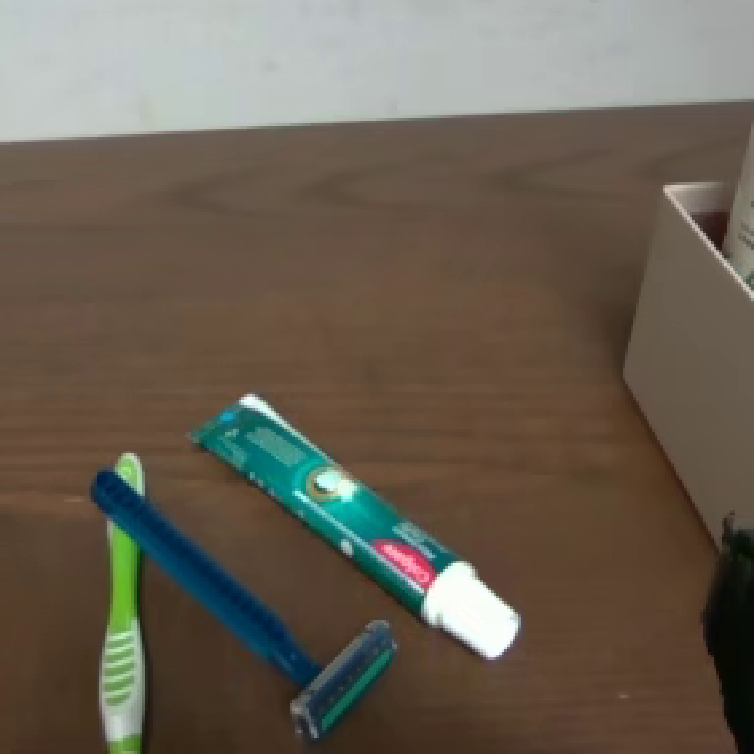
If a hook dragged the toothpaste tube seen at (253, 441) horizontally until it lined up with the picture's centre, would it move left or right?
Right

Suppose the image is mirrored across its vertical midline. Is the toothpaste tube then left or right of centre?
Right

